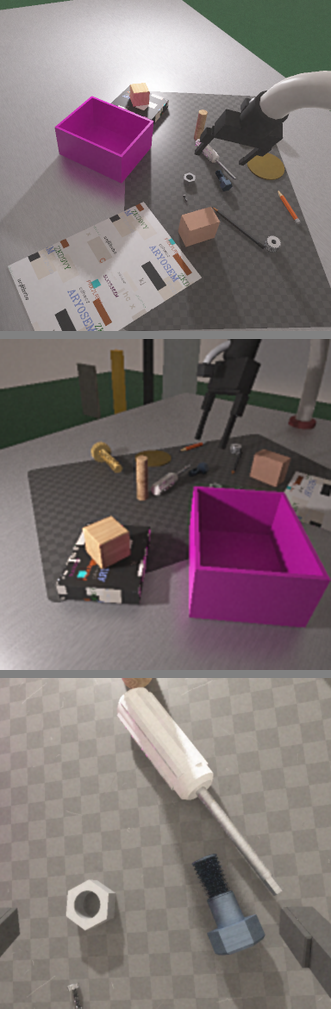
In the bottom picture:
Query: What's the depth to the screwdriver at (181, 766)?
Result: 19.7 cm
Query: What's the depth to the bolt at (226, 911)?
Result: 18.5 cm
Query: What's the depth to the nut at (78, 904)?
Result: 21.5 cm
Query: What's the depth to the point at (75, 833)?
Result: 22.9 cm
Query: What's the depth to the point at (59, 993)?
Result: 21.6 cm
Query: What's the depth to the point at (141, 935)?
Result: 21.2 cm
